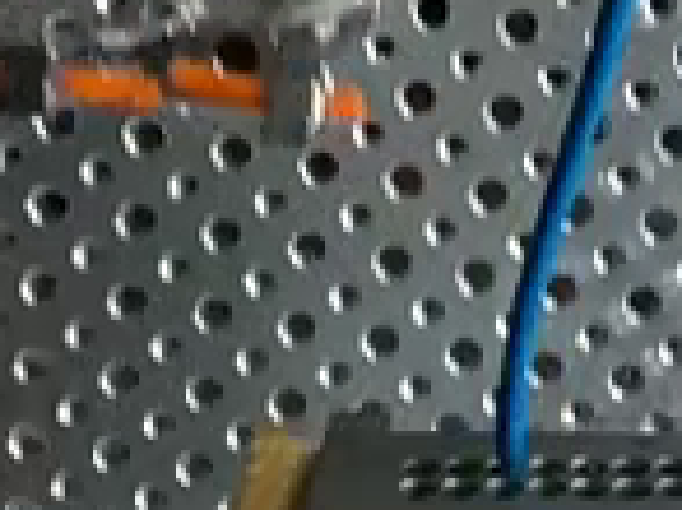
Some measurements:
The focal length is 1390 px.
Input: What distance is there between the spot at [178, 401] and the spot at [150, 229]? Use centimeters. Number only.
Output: 4.3
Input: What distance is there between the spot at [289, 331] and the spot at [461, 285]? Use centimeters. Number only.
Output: 4.4
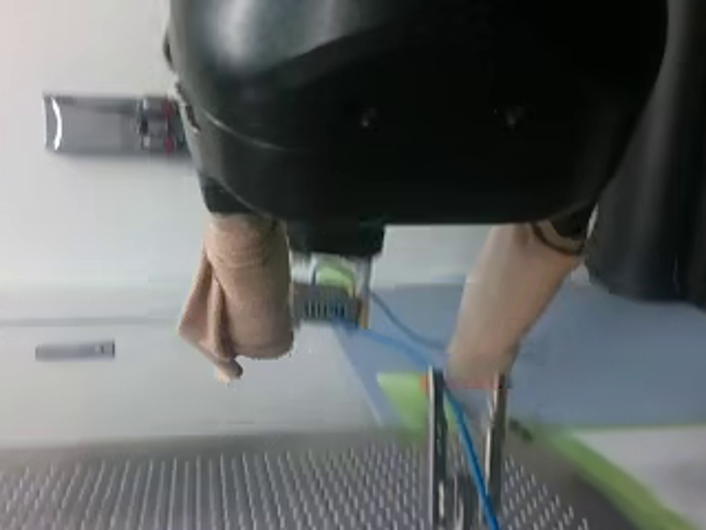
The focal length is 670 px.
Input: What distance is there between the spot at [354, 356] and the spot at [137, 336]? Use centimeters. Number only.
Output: 36.0
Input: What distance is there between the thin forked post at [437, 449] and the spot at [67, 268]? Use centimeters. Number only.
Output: 110.1
